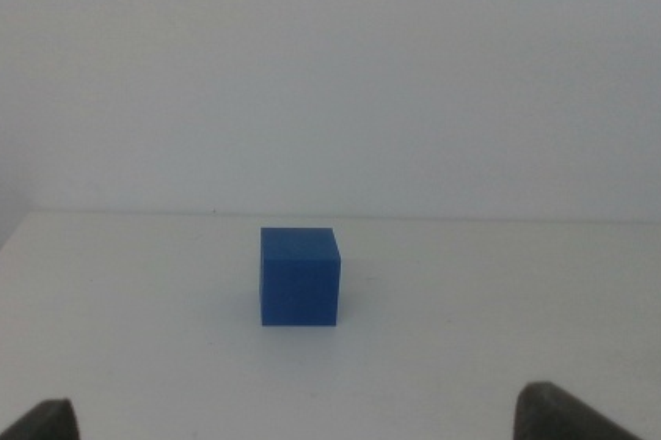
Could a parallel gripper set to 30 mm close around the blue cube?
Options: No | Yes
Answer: No
